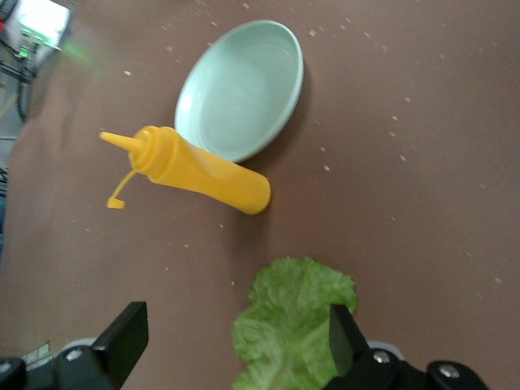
The along-axis distance from the fingertips to the mint-green plate located at x=240, y=91 works out to 27 cm.
The straight-line distance between the gripper tips and the lettuce leaf located at x=280, y=335 is 14 cm.
To be in line with the yellow squeeze bottle located at x=161, y=154, the fingertips should slide 6 cm to the left.
